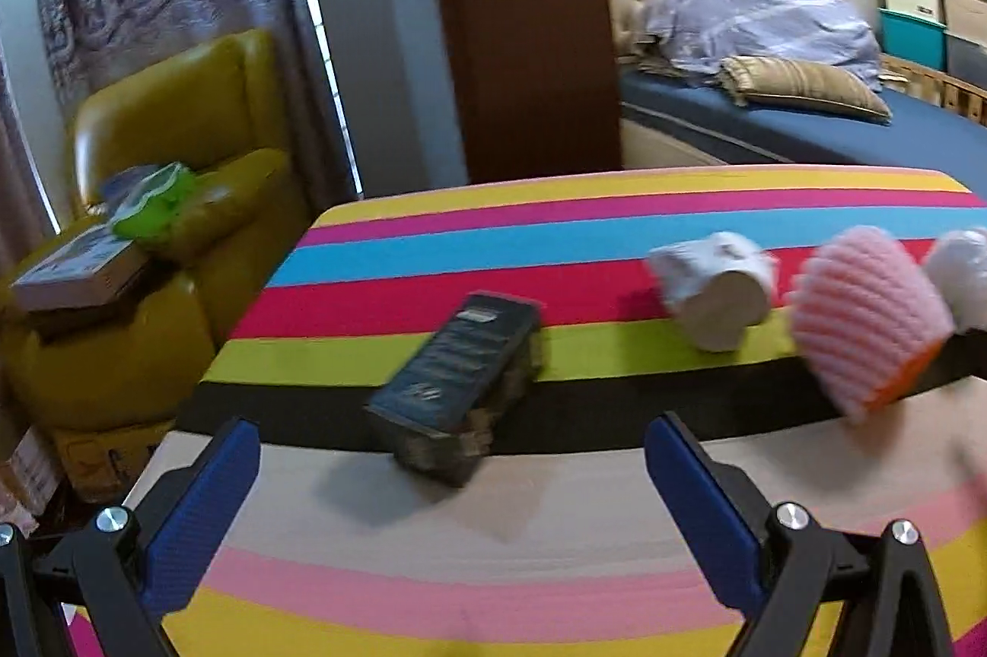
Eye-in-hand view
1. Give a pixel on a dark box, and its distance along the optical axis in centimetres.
column 454, row 382, 18.6 cm
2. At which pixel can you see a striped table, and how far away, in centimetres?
column 529, row 648, 12.2 cm
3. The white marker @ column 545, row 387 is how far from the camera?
Not visible
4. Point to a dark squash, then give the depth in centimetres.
Not in this picture
